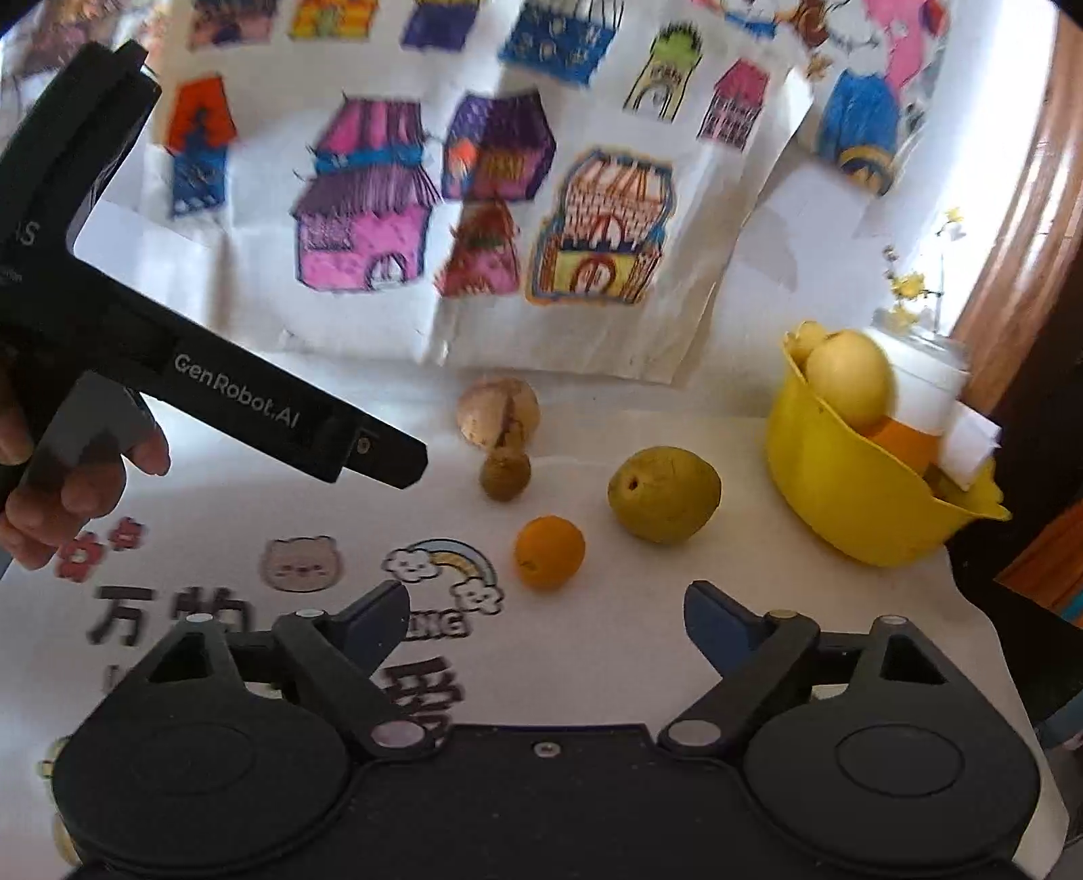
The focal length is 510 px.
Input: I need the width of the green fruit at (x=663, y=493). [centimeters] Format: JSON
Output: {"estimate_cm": 5.4}
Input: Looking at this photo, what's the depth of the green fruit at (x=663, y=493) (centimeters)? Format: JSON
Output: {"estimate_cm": 25.0}
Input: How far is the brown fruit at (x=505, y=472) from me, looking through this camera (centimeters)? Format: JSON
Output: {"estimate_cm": 26.7}
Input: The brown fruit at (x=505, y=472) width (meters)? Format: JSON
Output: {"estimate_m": 0.026}
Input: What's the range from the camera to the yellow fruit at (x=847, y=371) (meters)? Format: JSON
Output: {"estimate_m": 0.244}
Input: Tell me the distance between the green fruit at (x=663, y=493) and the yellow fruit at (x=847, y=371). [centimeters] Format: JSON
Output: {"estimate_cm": 12.8}
